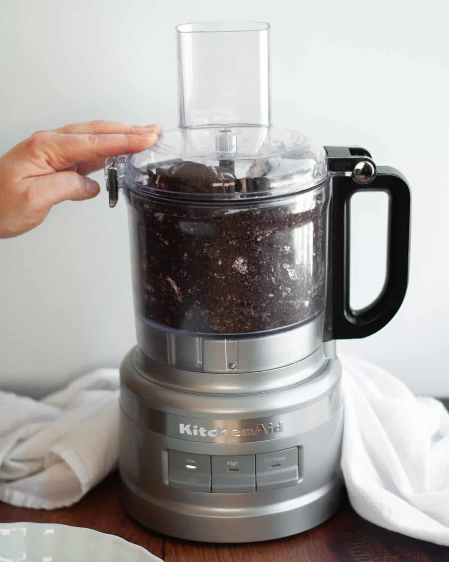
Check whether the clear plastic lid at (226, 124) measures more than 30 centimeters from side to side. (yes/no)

No.

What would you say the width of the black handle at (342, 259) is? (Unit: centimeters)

6.2 centimeters.

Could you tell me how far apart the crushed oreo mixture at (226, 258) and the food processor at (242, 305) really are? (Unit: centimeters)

3.9 centimeters.

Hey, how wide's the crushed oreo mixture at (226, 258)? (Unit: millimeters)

144 millimeters.

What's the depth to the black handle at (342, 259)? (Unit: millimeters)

838 millimeters.

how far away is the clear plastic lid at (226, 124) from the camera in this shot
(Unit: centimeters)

84.1 centimeters.

